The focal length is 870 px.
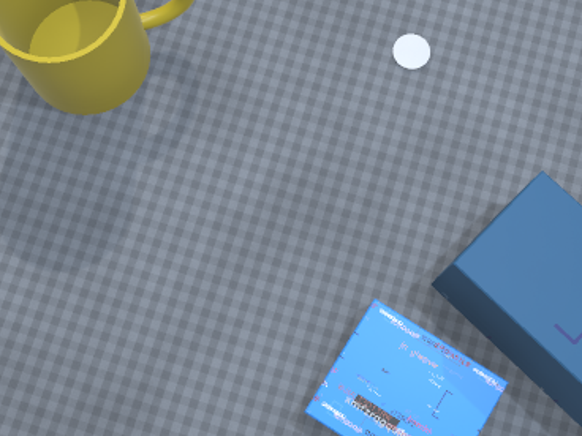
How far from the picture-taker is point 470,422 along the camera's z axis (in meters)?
0.451

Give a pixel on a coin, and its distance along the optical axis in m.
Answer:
[411,51], 0.525 m

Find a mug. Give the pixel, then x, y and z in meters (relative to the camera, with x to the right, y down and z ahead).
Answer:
(70,10), at (-0.134, -0.127, 0.529)

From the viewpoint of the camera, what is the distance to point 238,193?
0.508m

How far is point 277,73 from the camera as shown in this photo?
1.720 ft

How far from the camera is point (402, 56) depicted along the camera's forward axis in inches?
20.65

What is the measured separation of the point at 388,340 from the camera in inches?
18.11

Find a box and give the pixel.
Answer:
(407, 398)

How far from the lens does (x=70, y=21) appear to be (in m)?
0.527

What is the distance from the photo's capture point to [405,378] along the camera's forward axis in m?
0.456

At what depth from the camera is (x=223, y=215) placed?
19.87 inches
